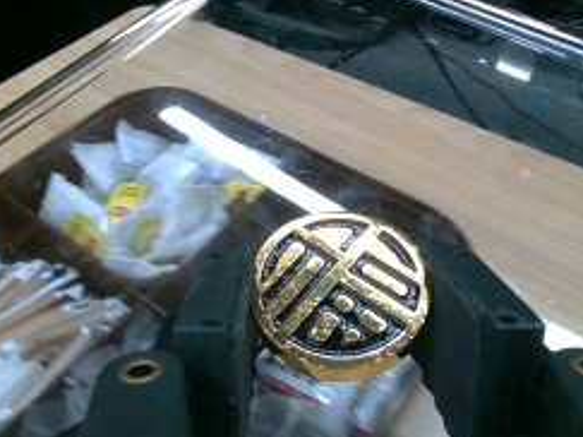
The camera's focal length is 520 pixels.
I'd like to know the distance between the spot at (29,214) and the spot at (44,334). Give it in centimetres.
~8.7 centimeters
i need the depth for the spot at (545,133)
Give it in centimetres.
~138.6 centimeters
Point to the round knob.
(339,294)
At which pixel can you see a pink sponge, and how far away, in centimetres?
I can't spot any pink sponge.
